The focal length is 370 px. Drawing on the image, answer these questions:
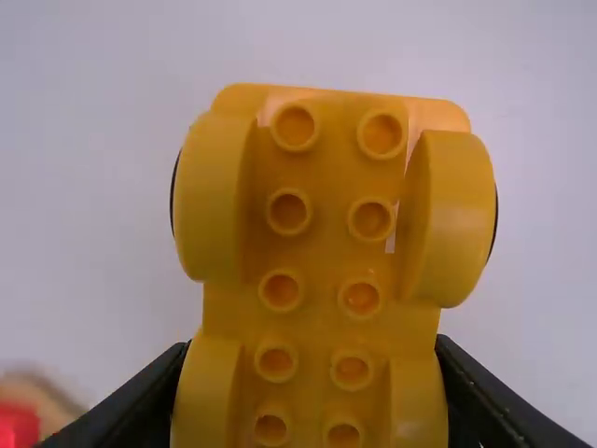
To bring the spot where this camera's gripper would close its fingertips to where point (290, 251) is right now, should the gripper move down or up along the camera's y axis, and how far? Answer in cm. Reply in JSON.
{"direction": "up", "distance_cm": 3.0}

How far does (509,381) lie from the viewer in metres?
0.21

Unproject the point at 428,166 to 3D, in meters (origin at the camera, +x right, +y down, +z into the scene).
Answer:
(0.021, -0.011, 0.064)

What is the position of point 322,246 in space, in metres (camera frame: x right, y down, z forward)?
(0.003, 0.004, 0.074)

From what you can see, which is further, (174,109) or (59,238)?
(59,238)

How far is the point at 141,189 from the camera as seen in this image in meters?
0.23

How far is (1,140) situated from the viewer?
242mm

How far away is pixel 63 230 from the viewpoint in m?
0.24

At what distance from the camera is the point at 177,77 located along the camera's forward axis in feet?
0.71

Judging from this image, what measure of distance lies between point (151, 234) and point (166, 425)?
0.583ft

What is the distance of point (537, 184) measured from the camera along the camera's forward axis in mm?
193

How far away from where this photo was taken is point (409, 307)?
7.4cm

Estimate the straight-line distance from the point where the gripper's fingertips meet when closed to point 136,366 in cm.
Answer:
20.6

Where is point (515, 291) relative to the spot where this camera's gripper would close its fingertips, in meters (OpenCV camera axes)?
(0.117, 0.002, 0.109)

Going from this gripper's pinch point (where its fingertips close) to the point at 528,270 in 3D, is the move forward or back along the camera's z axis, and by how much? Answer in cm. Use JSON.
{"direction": "forward", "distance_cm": 10.6}

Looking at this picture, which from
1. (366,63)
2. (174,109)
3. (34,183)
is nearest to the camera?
(366,63)

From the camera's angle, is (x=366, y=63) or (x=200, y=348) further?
(x=366, y=63)

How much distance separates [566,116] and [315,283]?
185mm

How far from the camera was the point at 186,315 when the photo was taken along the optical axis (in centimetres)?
23.9

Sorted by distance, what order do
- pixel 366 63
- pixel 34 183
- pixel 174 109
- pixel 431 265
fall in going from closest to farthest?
pixel 431 265 < pixel 366 63 < pixel 174 109 < pixel 34 183

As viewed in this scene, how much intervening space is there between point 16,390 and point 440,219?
1.093ft

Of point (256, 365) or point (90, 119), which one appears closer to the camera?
point (256, 365)

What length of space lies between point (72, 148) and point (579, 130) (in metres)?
0.30

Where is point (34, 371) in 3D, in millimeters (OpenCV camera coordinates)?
(-201, 106, 266)

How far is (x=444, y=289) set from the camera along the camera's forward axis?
66 mm

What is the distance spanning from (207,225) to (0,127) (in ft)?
0.87

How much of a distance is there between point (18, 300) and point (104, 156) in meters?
0.13
